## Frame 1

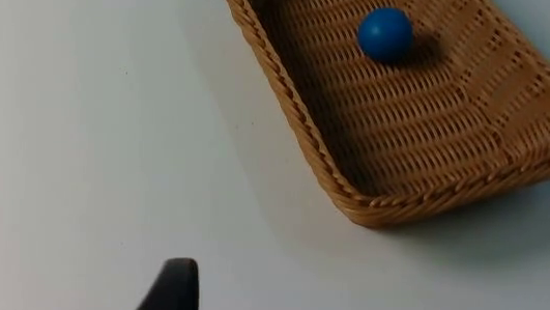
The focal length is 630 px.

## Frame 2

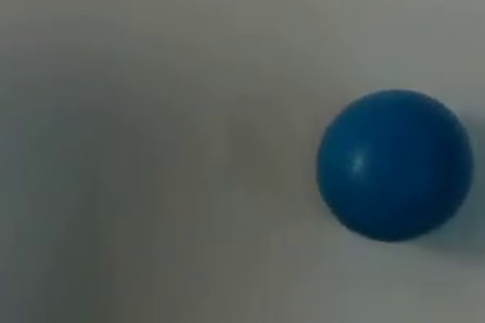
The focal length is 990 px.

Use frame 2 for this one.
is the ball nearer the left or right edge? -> right
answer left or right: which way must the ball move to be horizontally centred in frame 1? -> left
